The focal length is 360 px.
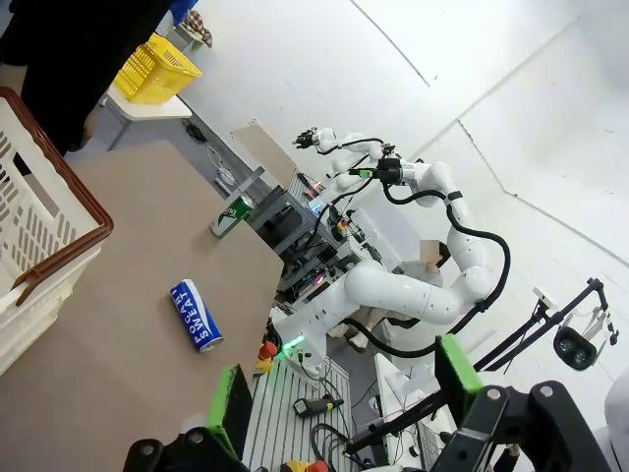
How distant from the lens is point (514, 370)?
234.9cm

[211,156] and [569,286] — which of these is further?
[211,156]

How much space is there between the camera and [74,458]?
290 mm

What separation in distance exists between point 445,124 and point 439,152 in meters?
0.369

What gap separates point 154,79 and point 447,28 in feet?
12.622

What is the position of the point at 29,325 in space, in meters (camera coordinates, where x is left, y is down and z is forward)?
(0.310, 0.091, 0.289)

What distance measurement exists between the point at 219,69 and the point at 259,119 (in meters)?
0.879

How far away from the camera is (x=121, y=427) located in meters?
0.380

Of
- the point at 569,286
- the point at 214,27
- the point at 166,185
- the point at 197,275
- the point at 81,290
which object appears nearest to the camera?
the point at 81,290

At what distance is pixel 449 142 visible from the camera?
4.090 metres

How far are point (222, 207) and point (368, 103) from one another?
3.497 m

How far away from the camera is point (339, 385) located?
1.213 meters

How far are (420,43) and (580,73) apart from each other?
2.234 m

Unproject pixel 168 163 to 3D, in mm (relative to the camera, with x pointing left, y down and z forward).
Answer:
(445, -237, 992)

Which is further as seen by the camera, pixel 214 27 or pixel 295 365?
pixel 214 27

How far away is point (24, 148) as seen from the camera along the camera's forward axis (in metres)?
0.304

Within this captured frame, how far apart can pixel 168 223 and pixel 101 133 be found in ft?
7.204

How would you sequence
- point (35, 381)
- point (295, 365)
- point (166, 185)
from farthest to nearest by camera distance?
point (295, 365) > point (166, 185) > point (35, 381)

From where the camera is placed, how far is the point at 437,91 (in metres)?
3.890

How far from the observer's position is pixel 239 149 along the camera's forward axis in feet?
14.957

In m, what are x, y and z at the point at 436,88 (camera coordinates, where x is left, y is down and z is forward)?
(-1.467, -1.861, 3.881)

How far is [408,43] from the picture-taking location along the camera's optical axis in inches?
145.96

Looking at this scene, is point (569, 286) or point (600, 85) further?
point (600, 85)
